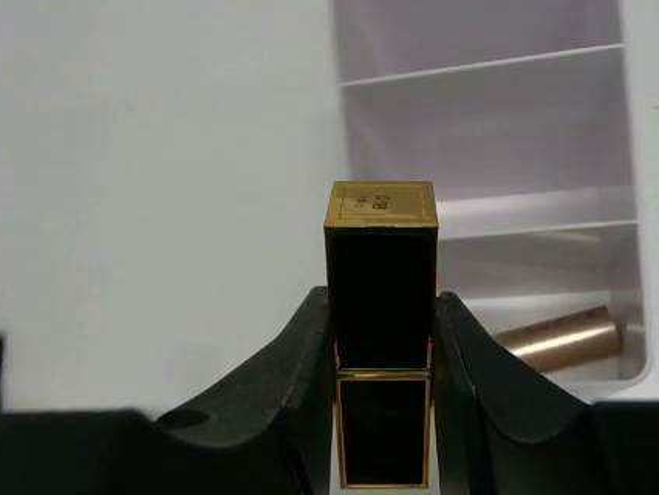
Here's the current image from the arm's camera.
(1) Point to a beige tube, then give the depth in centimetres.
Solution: column 559, row 341, 22.8 cm
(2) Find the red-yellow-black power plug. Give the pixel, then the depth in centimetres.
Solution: This photo doesn't show any red-yellow-black power plug.
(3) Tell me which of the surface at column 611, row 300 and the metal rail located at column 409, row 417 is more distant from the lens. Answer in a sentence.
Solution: I can't find the metal rail in this picture.
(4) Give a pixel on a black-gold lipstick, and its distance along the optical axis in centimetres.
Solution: column 382, row 288, 12.4 cm
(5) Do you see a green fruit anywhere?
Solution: nope
